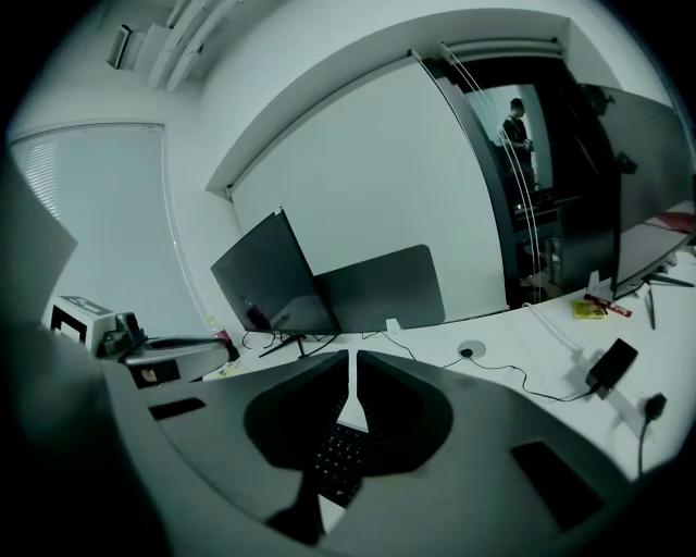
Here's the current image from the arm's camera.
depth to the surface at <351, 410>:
29 cm
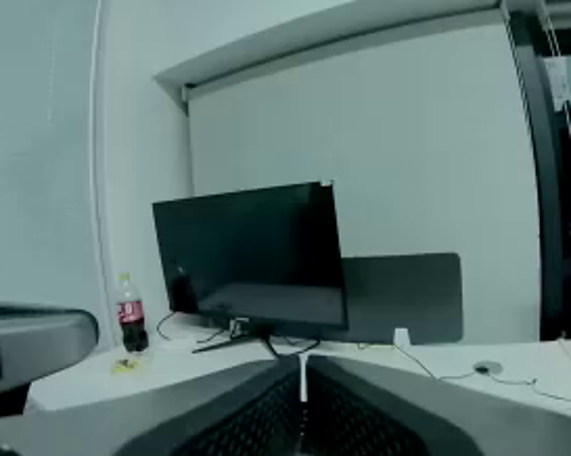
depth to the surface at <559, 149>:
81 cm
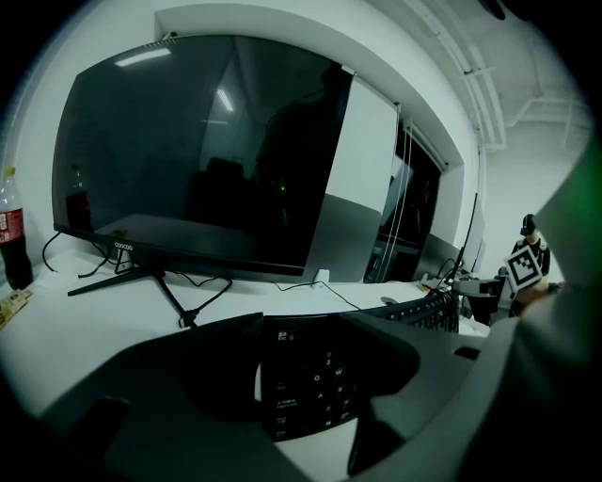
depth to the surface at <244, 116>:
14 cm
